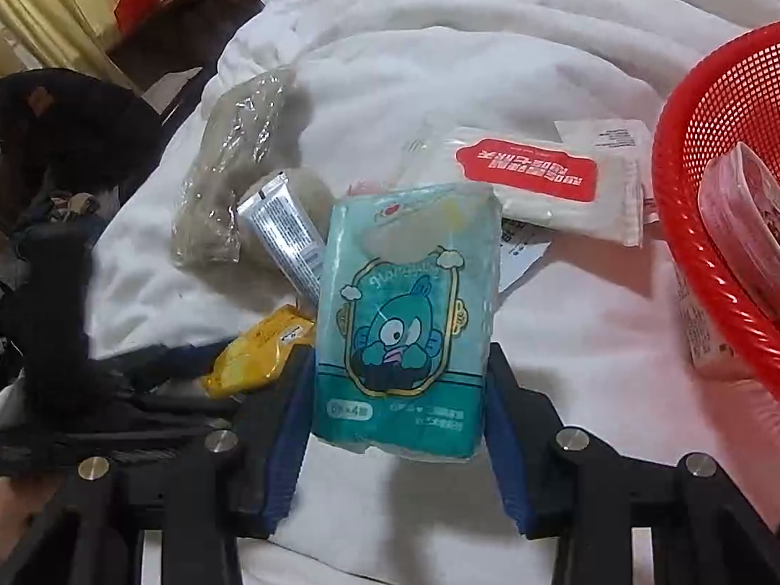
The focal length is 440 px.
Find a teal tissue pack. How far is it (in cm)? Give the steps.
Pixel: (406, 310)
Edges: (401, 458), (412, 186)
Size in pixels = √((412 − 401)² + (458 − 186)²) = 272 px
Physical size ≈ 7.5 cm
Distance = focal length × physical size ÷ size in pixels = 440 × 7.5 ÷ 272 = 12.1 cm
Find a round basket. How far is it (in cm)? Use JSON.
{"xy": [768, 354], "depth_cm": 10.6}
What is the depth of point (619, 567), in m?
0.046
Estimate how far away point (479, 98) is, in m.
0.279
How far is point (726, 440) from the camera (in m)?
0.136
